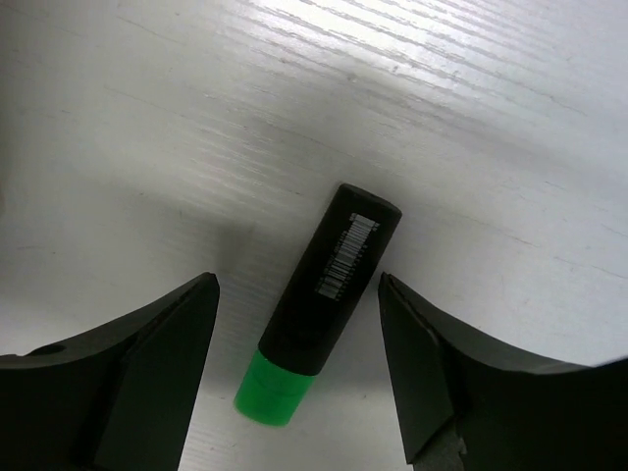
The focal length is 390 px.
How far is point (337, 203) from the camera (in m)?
0.130
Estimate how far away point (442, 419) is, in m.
0.079
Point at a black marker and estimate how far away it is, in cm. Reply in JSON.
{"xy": [335, 270], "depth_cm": 13.6}
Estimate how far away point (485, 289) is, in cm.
14.9
